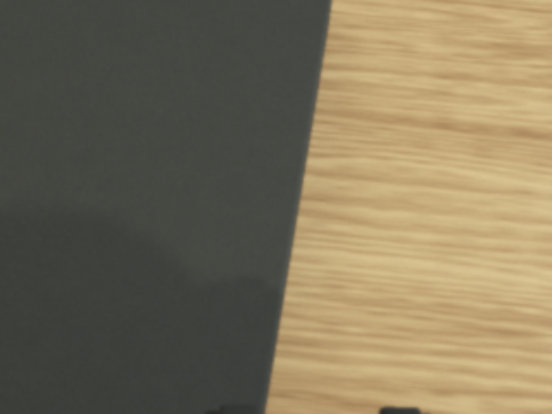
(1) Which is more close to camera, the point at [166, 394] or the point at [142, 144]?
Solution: The point at [166, 394]
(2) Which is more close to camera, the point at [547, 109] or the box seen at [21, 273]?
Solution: The box seen at [21, 273]
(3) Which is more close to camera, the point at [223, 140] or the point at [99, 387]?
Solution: The point at [99, 387]
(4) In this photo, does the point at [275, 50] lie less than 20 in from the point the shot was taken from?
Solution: Yes
